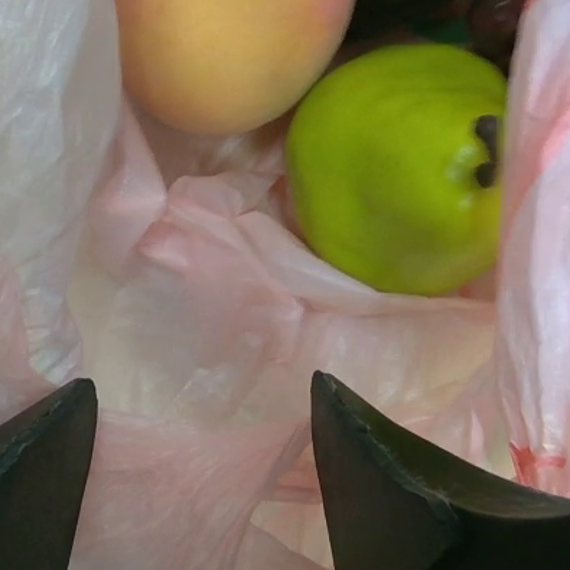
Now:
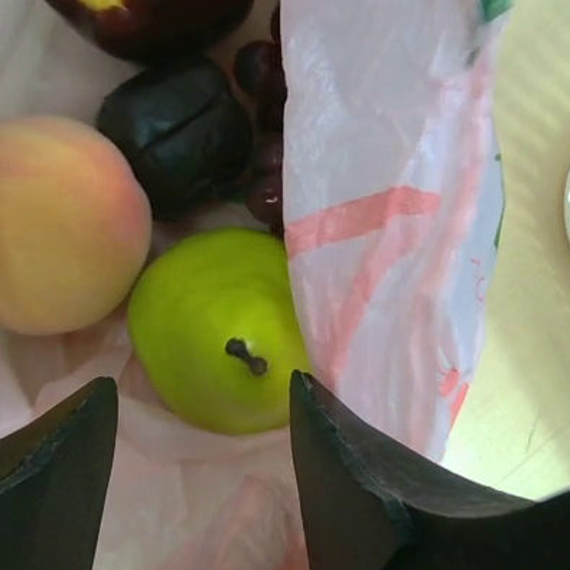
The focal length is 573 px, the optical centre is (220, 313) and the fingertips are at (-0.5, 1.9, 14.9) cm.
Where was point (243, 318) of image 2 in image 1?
[461, 122]
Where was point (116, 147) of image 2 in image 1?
out of view
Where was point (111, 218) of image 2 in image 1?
out of view
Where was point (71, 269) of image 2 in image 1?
[257, 31]
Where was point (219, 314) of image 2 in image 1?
[427, 119]
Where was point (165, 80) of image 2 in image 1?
out of view
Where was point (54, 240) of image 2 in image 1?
out of view
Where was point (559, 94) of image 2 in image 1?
out of view
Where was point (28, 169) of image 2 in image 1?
out of view
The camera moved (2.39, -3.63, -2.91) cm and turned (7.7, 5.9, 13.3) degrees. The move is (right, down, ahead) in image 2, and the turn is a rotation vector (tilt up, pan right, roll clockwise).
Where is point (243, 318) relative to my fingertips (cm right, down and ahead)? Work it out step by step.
Same point in image 1: (461, 122)
Lens distortion: small
Without the rotation = (461, 122) rotated by (-7.7, -5.9, -13.3) degrees = (349, 169)
Parallax in y = 169 - 318 = -149 px
Pixels from centre = 169 - 313 = -144 px
Depth = (focal length × move down - pixels from centre × move ahead) / parallax = (573 × (-3.63) - (-144) × (-2.91)) / (-149) = (-2079.99 - 419.04) / (-149) = -2499.03 / (-149) = 16.8 cm
Right of the camera = (x - centre x) × depth / focal length = (243 - 220) × 16.8 / 573 = 0.7 cm
Down from the camera = (y - centre y) × depth / focal length = (318 - 313) × 16.8 / 573 = 0.1 cm
Offset = (right, down, depth) - fingertips = (0.7, 0.1, 16.8) - (-0.5, 1.9, 14.9) = (1.2, -1.8, 1.9) cm
If I closed now, would that point be between the fingertips? no
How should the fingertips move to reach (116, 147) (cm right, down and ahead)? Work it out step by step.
Same point in image 1: out of view, so can't triangulate
Depth by eye ≈ 20.3 cm
Right of the camera = (x - centre x) × depth / focal length = (116 - 220) × 20.3 / 573 = -3.7 cm
Down from the camera = (y - centre y) × depth / focal length = (147 - 313) × 20.3 / 573 = -5.9 cm
Offset = (right, down, depth) - fingertips = (-3.7, -5.9, 20.3) - (-0.5, 1.9, 14.9) = (-3.2, -7.8, 5.4) cm
If I closed now, would that point be between the fingertips? no
